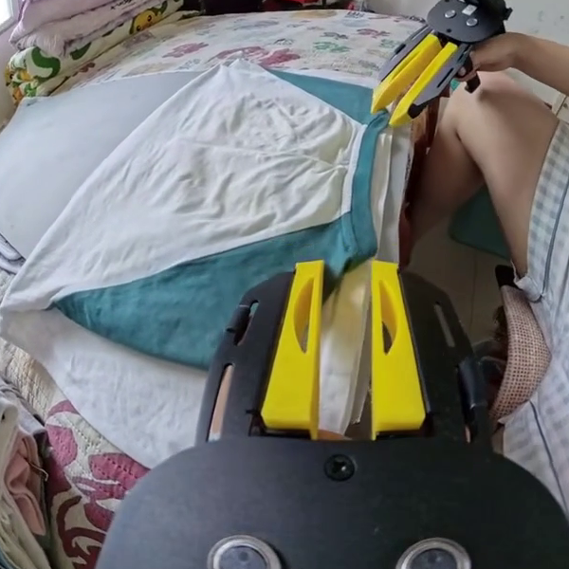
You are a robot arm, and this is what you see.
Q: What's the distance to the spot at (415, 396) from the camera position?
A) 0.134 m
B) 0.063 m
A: B) 0.063 m
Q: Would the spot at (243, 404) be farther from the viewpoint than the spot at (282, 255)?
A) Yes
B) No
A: B) No
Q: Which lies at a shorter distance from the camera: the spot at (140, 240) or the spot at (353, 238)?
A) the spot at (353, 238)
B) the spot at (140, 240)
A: A) the spot at (353, 238)
